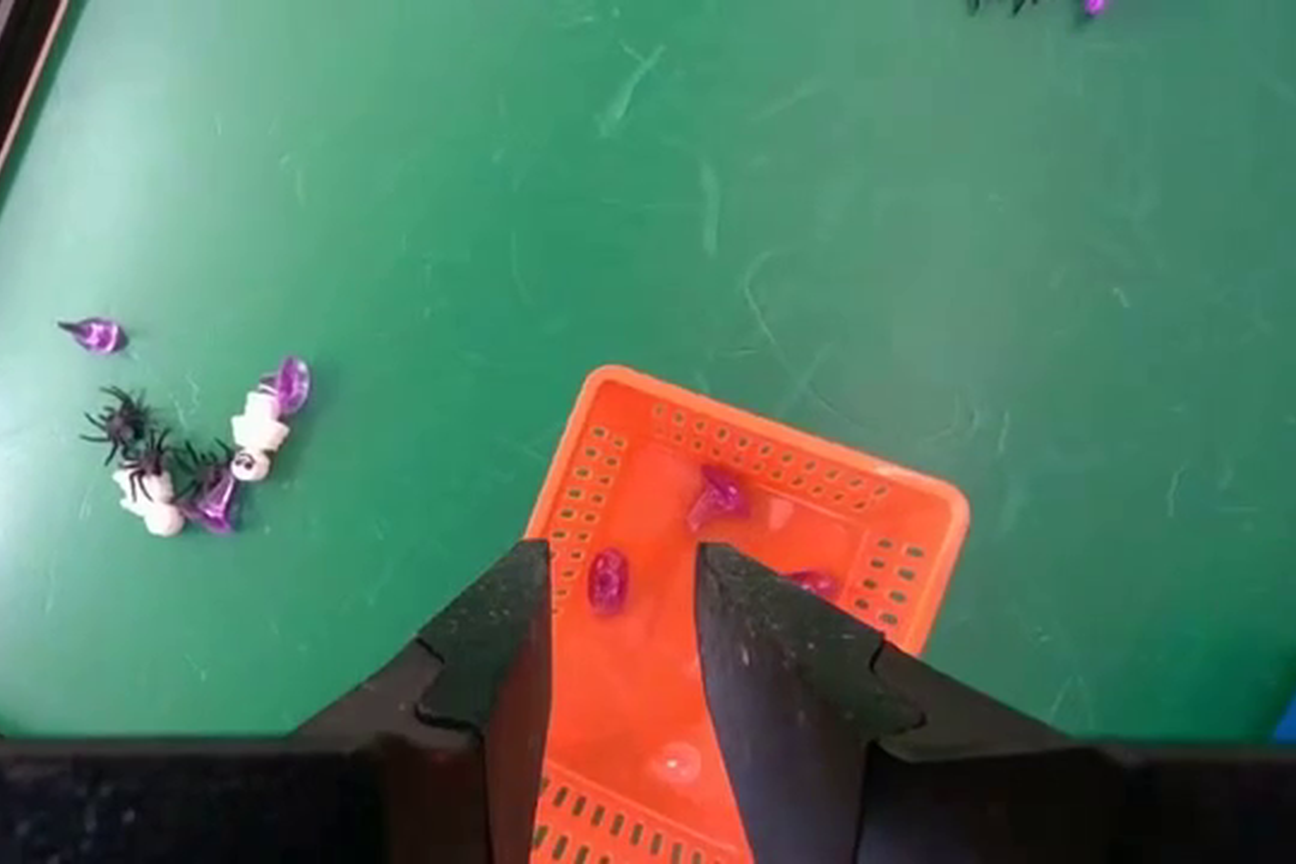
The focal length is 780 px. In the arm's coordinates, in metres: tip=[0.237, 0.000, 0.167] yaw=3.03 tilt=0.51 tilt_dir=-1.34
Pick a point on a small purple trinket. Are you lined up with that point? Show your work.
Small purple trinket: at (608, 584)
Going straight down, the gripper lands at: (675, 552)
Gap right in the picture ≈ -0.024 m
Gap up in the picture ≈ -0.011 m
Picture right, in the arm's axes = (cos(yaw), sin(yaw)) = (cos(3.03), sin(3.03)) = (-0.994, 0.111)
Picture up, in the arm's axes = (-sin(yaw), cos(yaw)) = (-0.111, -0.994)
Move = gap right × picture right + gap up × picture up = -0.024 × (-0.994, 0.111) + (-0.011) × (-0.111, -0.994) = (0.025, 0.008) m
Target = tip + move = (0.237, 0.000) + (0.025, 0.008) = (0.262, 0.008) m
Distance to move = √(0.025² + 0.008²) = 0.026 m
Lined up (within 0.02 m)? 0.026 ≥ 0.02, so no
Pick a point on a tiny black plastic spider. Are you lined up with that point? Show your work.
Tiny black plastic spider: at (123, 423)
Going straight down, the gripper lands at: (675, 552)
Gap right in the picture ≈ -0.234 m
Gap up in the picture ≈ 0.055 m
Picture right, in the arm's axes = (cos(yaw), sin(yaw)) = (cos(3.03), sin(3.03)) = (-0.994, 0.111)
Picture up, in the arm's axes = (-sin(yaw), cos(yaw)) = (-0.111, -0.994)
Move = gap right × picture right + gap up × picture up = -0.234 × (-0.994, 0.111) + 0.055 × (-0.111, -0.994) = (0.226, -0.081) m
Target = tip + move = (0.237, 0.000) + (0.226, -0.081) = (0.463, -0.081) m
Distance to move = √(0.226² + (-0.081)²) = 0.240 m
Lined up (within 0.02 m)? 0.240 ≥ 0.02, so no
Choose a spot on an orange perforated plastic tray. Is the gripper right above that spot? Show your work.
Orange perforated plastic tray: at (853, 517)
Going straight down, the gripper lands at: (675, 552)
Gap right in the picture ≈ 0.060 m
Gap up in the picture ≈ 0.012 m
Picture right, in the arm's axes = (cos(yaw), sin(yaw)) = (cos(3.03), sin(3.03)) = (-0.994, 0.111)
Picture up, in the arm's axes = (-sin(yaw), cos(yaw)) = (-0.111, -0.994)
Move = gap right × picture right + gap up × picture up = 0.060 × (-0.994, 0.111) + 0.012 × (-0.111, -0.994) = (-0.061, -0.005) m
Target = tip + move = (0.237, 0.000) + (-0.061, -0.005) = (0.176, -0.005) m
Distance to move = √((-0.061)² + (-0.005)²) = 0.061 m
Lined up (within 0.02 m)? 0.061 ≥ 0.02, so no
